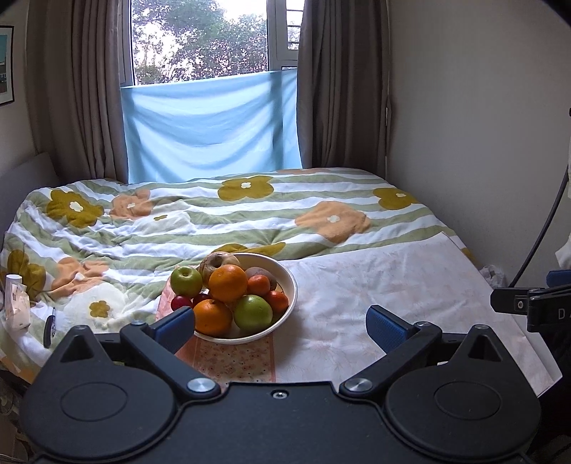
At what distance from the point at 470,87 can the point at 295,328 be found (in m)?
1.162

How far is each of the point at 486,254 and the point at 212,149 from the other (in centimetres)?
160.4

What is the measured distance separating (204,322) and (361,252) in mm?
368

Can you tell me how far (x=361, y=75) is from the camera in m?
1.290

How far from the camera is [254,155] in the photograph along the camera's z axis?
164.7cm

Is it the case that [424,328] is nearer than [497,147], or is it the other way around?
[424,328]

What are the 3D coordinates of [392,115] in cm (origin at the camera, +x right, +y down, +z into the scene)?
(68.1, -80.6, 137.3)

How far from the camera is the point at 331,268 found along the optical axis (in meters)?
0.506

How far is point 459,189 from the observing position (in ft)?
3.241

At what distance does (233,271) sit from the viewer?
14.85 inches

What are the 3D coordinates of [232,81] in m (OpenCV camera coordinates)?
(-0.289, -1.005, 1.362)

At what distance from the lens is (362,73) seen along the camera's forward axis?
1.277 metres

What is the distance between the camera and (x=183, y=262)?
0.852 m

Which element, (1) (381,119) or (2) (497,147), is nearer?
(2) (497,147)

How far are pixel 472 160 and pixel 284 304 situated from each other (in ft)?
3.416

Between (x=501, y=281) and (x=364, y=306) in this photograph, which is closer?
(x=364, y=306)

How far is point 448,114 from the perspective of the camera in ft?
3.043

